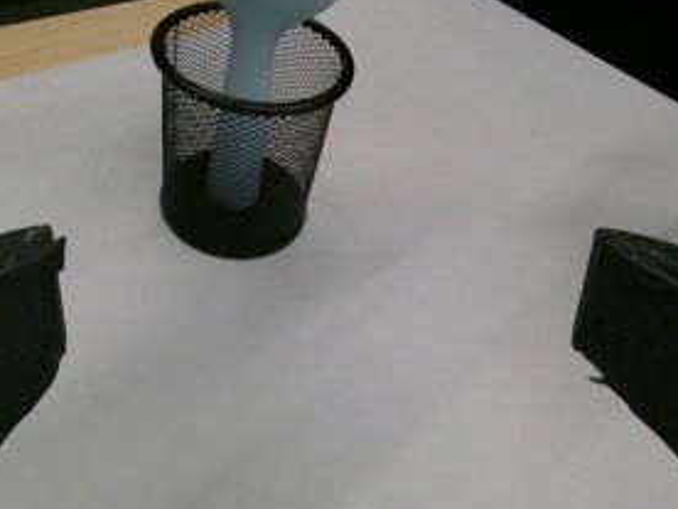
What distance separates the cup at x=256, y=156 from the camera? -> 22.9 centimeters
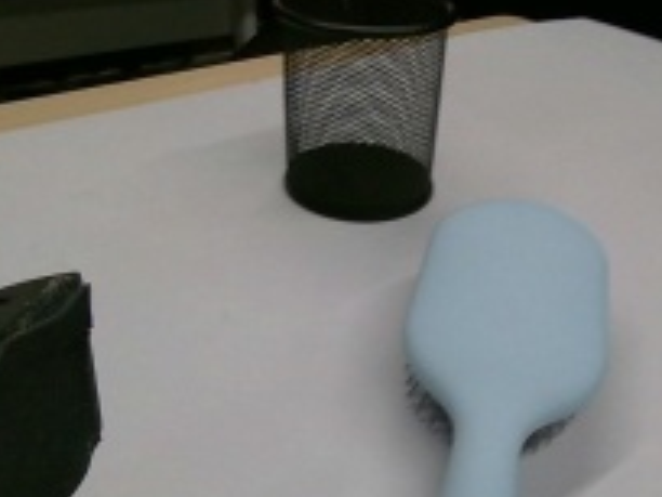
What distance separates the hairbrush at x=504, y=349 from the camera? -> 22.9 centimeters
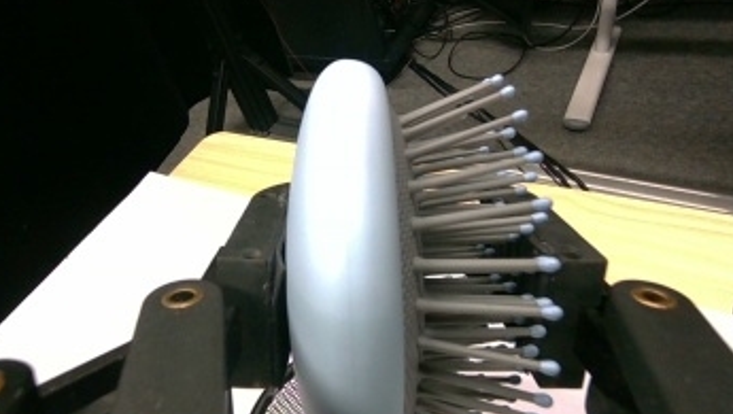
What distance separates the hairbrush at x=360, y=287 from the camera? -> 6.5 centimeters
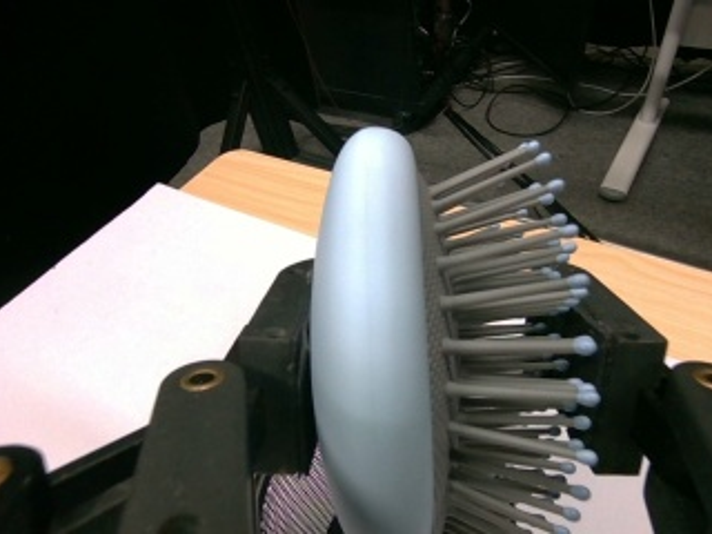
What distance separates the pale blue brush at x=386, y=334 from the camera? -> 6.5 centimeters
